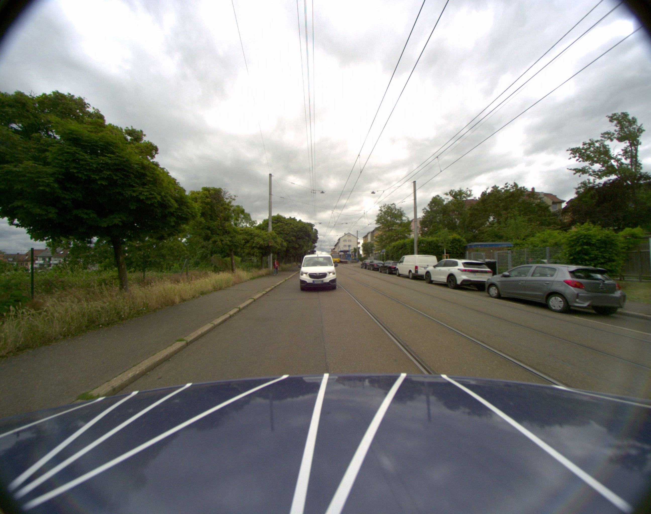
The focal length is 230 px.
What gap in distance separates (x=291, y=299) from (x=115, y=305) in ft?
18.1

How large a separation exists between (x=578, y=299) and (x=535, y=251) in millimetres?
9333

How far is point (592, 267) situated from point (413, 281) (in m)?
9.32

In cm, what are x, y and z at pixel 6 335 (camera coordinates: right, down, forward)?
(-559, 132, 399)

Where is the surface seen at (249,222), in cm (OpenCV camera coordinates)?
(-1539, -737, 4561)

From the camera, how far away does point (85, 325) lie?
475 centimetres

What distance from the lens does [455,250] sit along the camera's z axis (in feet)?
81.8

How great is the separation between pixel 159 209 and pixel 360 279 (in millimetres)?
15432

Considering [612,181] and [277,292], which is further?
[612,181]

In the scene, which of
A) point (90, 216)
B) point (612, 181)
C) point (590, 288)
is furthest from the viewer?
point (612, 181)

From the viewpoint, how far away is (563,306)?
6.77m

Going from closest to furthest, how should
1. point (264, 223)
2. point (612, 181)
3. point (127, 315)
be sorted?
point (127, 315)
point (264, 223)
point (612, 181)

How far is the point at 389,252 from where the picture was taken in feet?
115

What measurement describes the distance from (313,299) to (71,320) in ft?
21.9

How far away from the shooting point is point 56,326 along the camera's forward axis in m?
4.30

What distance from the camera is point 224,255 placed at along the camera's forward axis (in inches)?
1257

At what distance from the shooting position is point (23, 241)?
527cm

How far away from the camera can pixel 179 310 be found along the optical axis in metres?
7.20

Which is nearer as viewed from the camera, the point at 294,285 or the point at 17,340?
the point at 17,340

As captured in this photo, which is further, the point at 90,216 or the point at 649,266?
the point at 649,266

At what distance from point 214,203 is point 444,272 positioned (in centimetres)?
1365

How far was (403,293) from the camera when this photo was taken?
11.1 metres

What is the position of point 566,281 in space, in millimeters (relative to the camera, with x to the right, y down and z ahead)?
(7128, 652, 6798)
